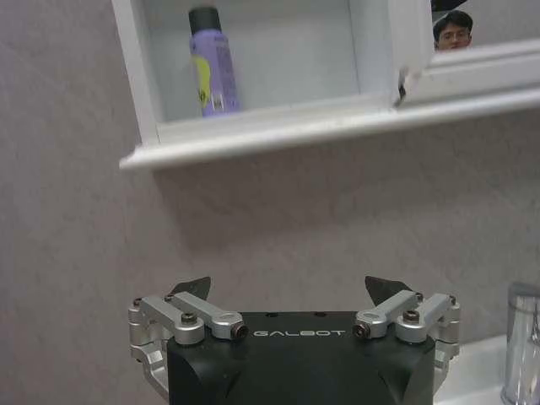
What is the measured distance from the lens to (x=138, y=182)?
44.2cm

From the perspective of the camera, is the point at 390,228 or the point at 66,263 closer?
the point at 66,263

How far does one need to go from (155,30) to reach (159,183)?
0.19 meters

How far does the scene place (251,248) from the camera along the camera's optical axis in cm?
47.5

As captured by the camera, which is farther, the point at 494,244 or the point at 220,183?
the point at 494,244

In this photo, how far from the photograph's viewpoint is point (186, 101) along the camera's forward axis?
431mm

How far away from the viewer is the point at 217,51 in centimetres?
36.4

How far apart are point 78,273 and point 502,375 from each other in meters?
0.66

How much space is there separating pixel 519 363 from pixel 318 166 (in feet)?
1.32

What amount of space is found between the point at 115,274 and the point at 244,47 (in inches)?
13.79

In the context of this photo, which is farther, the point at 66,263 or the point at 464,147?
the point at 464,147

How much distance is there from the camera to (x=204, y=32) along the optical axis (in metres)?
0.36

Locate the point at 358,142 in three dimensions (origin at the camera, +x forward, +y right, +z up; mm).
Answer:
(475, 124, 93)

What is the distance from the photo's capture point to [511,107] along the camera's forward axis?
38.5cm

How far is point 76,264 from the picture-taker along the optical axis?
44.5 centimetres

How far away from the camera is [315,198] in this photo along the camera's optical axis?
1.567ft

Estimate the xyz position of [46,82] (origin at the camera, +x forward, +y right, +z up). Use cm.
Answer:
(41.1, -28.0, 15.6)
